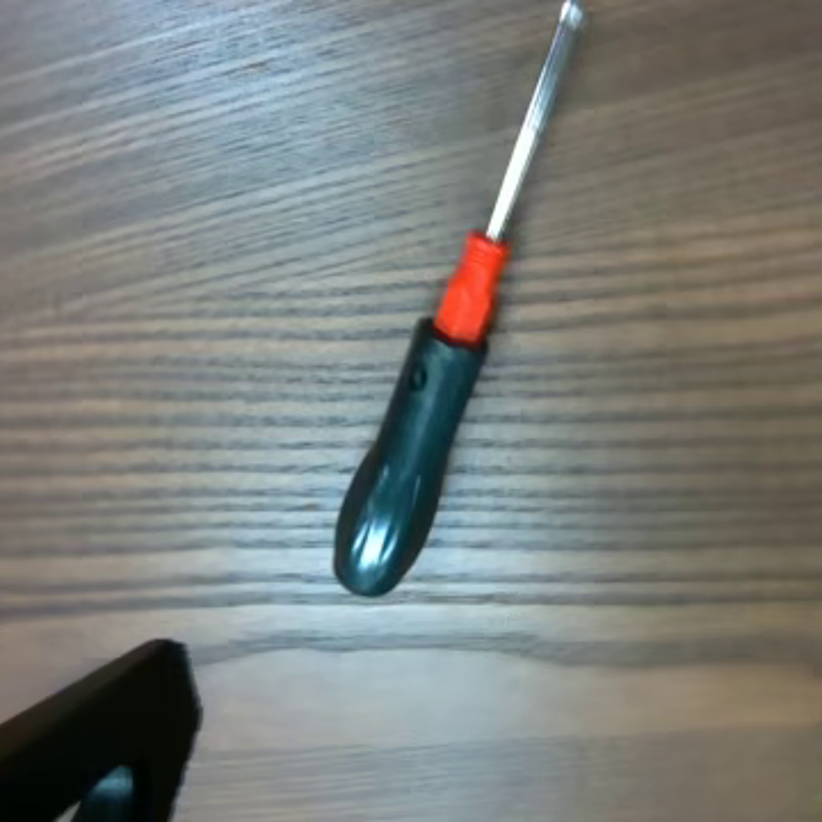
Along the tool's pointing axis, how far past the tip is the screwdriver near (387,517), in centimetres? 8.1 cm
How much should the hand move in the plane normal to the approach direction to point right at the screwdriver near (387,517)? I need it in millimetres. left 32 mm, down 31 mm
